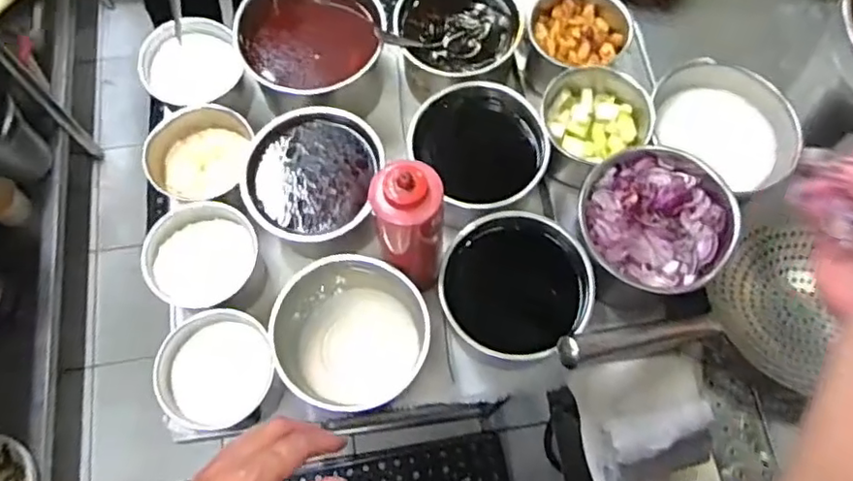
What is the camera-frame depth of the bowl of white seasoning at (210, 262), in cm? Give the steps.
Opposite edges: (140, 264), (264, 264)
True size parallel to the image plane: about 14.1 cm
Size in the image = 264 - 140 = 124 px
Focal length: about 620 px
Depth = focal length * true size / size in the image = 620 * 14.1 / 124 = 70.5 cm
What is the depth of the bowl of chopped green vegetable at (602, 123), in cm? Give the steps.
Opposite edges: (578, 67), (578, 188)
True size parallel to the image plane: about 14.4 cm
Size in the image = 188 - 67 = 121 px
Depth = focal length * true size / size in the image = 620 * 14.4 / 121 = 73.8 cm
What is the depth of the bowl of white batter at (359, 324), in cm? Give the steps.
Opposite edges: (267, 331), (431, 331)
True size parallel to the image plane: about 17.0 cm
Size in the image = 431 - 267 = 164 px
Depth = focal length * true size / size in the image = 620 * 17.0 / 164 = 64.3 cm
